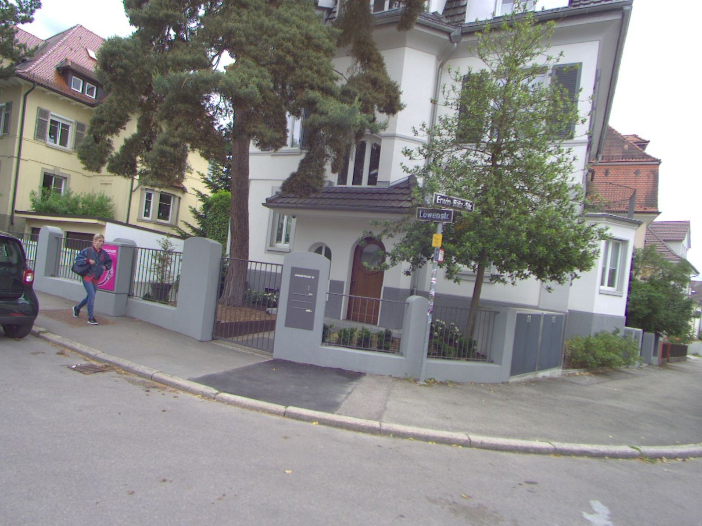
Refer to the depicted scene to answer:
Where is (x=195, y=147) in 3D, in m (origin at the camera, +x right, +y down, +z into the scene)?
(-2.44, -1.74, 6.69)

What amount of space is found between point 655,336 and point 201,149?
22.2 meters

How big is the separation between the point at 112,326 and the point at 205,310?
1.77m

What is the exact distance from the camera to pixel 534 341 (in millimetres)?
9086

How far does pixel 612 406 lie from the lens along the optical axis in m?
7.87

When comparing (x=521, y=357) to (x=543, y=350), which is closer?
(x=521, y=357)

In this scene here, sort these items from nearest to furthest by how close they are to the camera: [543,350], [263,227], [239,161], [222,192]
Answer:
[543,350] < [239,161] < [263,227] < [222,192]

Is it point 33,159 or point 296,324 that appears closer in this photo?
point 296,324

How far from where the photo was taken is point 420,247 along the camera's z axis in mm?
7462

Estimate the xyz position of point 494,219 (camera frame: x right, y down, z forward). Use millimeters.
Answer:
(2748, -798, 8519)

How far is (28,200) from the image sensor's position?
2306 cm

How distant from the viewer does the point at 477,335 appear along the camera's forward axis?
8.77 meters

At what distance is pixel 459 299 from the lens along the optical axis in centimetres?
1162

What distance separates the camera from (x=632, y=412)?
7.65 meters

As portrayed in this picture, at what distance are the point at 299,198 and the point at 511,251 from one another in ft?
12.9

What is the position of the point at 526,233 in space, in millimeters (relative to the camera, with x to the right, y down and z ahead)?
(2969, -469, 7540)

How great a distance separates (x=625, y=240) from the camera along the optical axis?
1567 centimetres

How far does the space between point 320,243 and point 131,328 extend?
5961 mm

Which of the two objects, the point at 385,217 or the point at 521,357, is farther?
the point at 385,217

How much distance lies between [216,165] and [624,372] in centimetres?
1465

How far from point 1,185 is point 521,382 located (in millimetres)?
27285

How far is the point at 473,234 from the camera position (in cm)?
720

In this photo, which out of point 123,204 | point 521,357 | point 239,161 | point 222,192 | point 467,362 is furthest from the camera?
point 123,204
